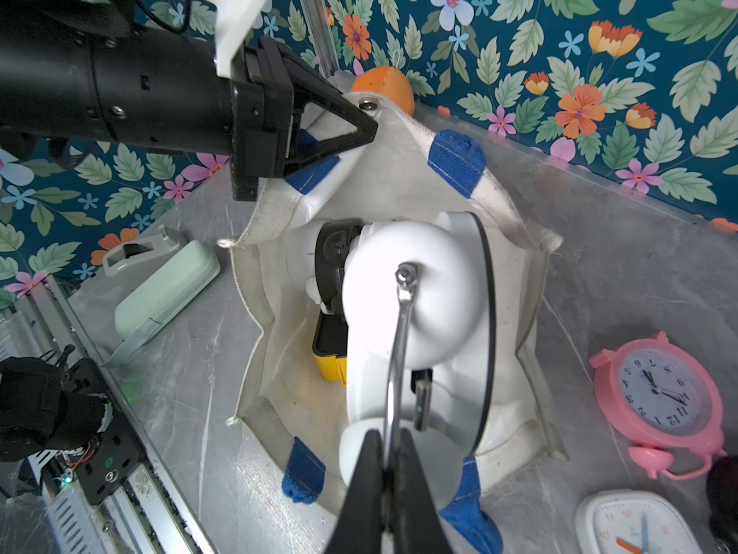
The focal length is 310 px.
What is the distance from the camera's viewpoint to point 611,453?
13.35 inches

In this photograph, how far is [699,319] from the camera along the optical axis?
1.247 ft

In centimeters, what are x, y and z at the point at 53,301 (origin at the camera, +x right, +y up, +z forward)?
(-57.7, -4.2, 58.7)

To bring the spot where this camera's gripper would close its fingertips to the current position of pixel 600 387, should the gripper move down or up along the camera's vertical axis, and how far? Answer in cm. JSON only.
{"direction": "down", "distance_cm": 7.2}

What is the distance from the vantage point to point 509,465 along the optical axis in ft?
0.716

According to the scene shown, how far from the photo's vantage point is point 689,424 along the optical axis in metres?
0.315

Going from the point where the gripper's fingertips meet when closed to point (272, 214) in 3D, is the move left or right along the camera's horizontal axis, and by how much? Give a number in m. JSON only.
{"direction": "left", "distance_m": 0.072}

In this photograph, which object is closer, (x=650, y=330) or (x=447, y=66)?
(x=650, y=330)

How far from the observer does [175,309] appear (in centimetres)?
51.0

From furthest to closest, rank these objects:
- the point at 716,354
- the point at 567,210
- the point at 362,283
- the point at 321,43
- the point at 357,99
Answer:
the point at 321,43 → the point at 567,210 → the point at 716,354 → the point at 357,99 → the point at 362,283

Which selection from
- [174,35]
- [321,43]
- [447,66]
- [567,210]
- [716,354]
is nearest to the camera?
[174,35]

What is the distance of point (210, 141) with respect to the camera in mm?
175

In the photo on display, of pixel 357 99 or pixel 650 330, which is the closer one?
pixel 357 99

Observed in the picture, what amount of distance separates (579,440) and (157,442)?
1.763 feet

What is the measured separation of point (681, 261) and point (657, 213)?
0.264 ft

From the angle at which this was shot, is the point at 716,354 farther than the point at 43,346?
No

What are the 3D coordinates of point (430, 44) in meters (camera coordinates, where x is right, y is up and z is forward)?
(0.117, 0.411, 0.574)

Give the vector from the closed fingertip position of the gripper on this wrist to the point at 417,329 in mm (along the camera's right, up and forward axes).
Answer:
(14, 31, 13)

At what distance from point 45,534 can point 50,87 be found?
0.533 metres

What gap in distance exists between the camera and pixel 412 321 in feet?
0.357

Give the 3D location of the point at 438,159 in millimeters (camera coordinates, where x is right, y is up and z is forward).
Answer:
(44, 69, 192)

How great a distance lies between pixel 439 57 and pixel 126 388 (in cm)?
74.8

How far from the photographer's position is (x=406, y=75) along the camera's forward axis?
65.7 cm

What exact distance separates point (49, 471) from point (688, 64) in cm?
95.9

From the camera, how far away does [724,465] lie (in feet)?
1.010

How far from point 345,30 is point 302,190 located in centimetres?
65.9

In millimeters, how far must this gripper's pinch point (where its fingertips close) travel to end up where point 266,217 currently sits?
171
